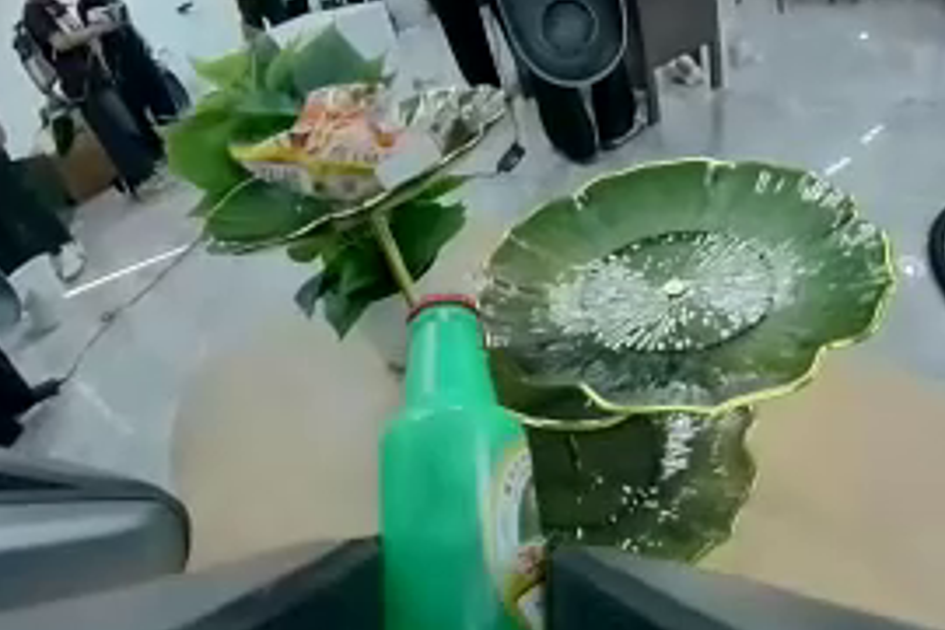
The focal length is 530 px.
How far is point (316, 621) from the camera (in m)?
0.08
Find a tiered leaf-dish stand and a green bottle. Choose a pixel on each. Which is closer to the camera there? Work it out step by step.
Tiered leaf-dish stand: at (691, 295), depth: about 26.2 cm
Green bottle: at (453, 516), depth: about 10.2 cm
Depths: 10.2 < 26.2
Answer: green bottle
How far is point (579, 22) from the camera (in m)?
1.31
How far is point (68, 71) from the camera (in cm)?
258.2
